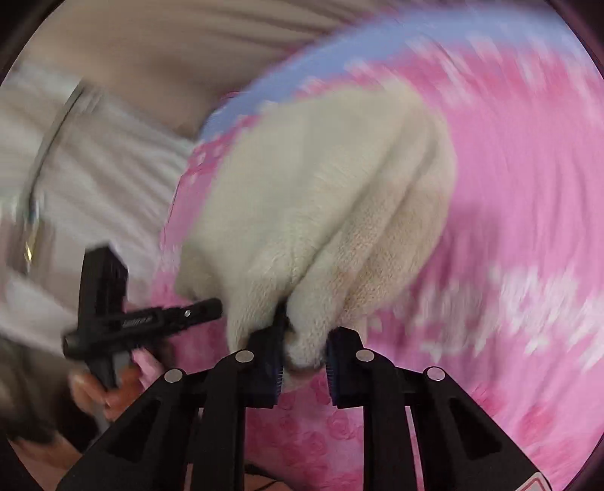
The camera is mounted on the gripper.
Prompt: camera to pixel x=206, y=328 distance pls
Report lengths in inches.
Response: 12.3 inches

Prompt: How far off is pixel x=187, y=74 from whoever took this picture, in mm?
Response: 396 millimetres

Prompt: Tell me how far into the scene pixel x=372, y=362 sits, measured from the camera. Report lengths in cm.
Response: 7.0 centimetres

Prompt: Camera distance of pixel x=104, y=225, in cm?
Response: 40.7 centimetres

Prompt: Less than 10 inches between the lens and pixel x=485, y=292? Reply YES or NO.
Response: YES

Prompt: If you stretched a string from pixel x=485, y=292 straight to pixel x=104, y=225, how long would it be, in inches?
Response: 26.7 inches

